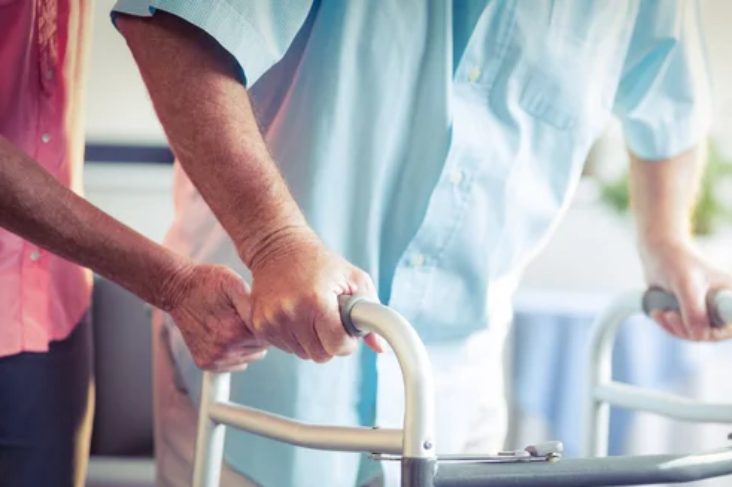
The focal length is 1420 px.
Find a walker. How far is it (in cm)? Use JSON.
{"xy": [538, 459], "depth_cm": 126.0}
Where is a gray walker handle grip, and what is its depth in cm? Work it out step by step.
Position in the image: (673, 304)
Endpoints: (643, 298), (719, 312)
Span in pixels = √((719 - 643)² + (312 - 298)²) = 77 px
Actual span ≈ 9.4 cm
Distance = focal length × actual span / span in pixels = 1420 × 9.4 / 77 = 173.4 cm
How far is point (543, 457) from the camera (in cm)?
126.0
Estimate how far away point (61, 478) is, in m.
1.642
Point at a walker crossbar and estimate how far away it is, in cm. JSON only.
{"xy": [614, 469], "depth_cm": 127.2}
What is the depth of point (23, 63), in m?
1.523
